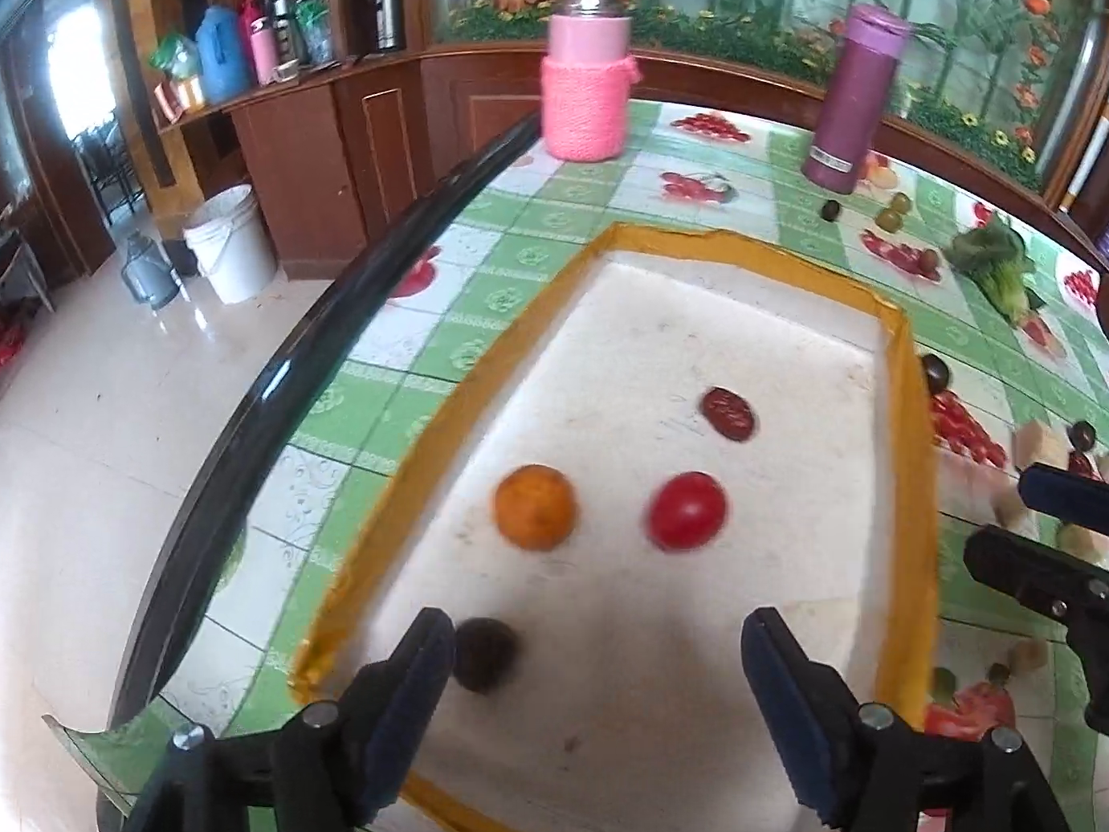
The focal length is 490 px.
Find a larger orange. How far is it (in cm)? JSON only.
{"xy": [533, 502], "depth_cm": 17.4}
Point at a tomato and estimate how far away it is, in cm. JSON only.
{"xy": [690, 509], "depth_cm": 18.0}
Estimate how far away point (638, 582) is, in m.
0.189
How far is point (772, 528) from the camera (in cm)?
20.4
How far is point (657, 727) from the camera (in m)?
0.159
